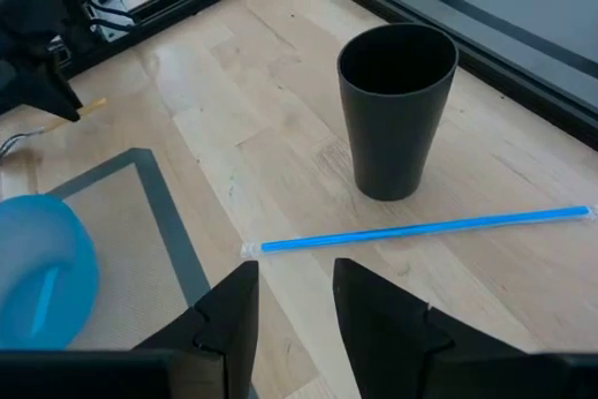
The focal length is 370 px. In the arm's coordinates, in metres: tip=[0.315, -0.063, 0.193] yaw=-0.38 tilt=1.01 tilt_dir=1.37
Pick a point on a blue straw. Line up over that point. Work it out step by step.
Blue straw: pixel (424, 231)
Going straight down, the gripper lands at: (347, 393)
Error right in the picture ≈ 0.078 m
Error up in the picture ≈ 0.120 m
Picture right, in the arm's axes = (cos(yaw), sin(yaw)) = (cos(-0.38), sin(-0.38)) = (0.929, -0.371)
Picture up, in the arm's axes = (-sin(yaw), cos(yaw)) = (0.371, 0.929)
Move = error right × picture right + error up × picture up = 0.078 × (0.929, -0.371) + 0.120 × (0.371, 0.929) = (0.117, 0.083) m
New position = tip + move = (0.315, -0.063) + (0.117, 0.083) = (0.432, 0.020) m
Distance to move = √(0.117² + 0.083²) = 0.143 m
Lined up to begin with (within 0.02 m)? 0.143 ≥ 0.02, so no
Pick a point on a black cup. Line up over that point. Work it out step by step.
Black cup: pixel (394, 104)
Going straight down, the gripper lands at: (347, 393)
Error right in the picture ≈ 0.058 m
Error up in the picture ≈ 0.141 m
Picture right, in the arm's axes = (cos(yaw), sin(yaw)) = (cos(-0.38), sin(-0.38)) = (0.929, -0.371)
Picture up, in the arm's axes = (-sin(yaw), cos(yaw)) = (0.371, 0.929)
Move = error right × picture right + error up × picture up = 0.058 × (0.929, -0.371) + 0.141 × (0.371, 0.929) = (0.106, 0.109) m
New position = tip + move = (0.315, -0.063) + (0.106, 0.109) = (0.421, 0.046) m
Distance to move = √(0.106² + 0.109²) = 0.152 m
Lined up to begin with (within 0.02 m)? 0.152 ≥ 0.02, so no
